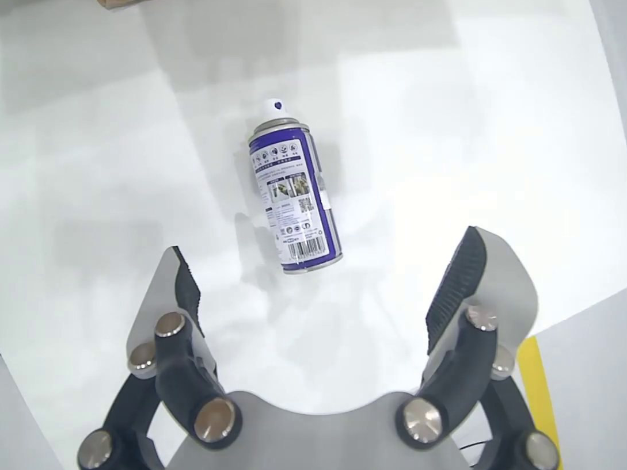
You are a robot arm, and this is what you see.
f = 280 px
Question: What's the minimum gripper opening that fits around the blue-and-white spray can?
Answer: Approximately 4.1cm.

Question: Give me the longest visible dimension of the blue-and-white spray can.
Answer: Approximately 9.8cm.

